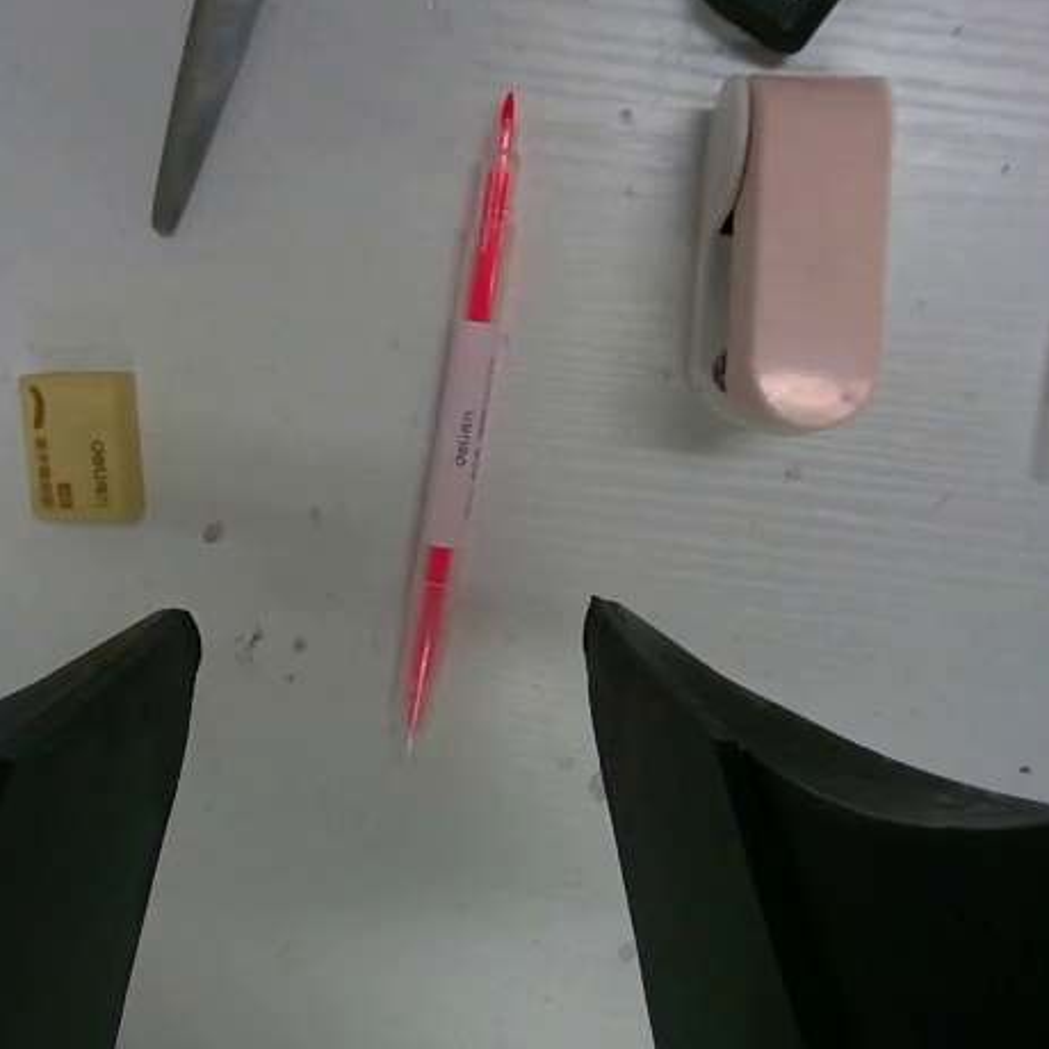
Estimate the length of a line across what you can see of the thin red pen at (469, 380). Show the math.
Real size ≈ 14.4 cm
Endpoints: (408, 746), (515, 105)
Apparent size = √((515 - 408)² + (746 - 105)²) = 650 px
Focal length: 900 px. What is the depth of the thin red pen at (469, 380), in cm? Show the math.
Depth = focal length × real size / apparent size = 900 × 14.4 / 650 = 19.9 cm
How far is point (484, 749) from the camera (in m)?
0.214
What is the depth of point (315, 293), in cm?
19.5
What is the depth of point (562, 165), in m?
0.185
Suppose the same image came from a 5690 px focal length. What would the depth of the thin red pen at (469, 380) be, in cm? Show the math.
Depth = focal length × real size / apparent size = 5690 × 14.4 / 650 = 126.1 cm
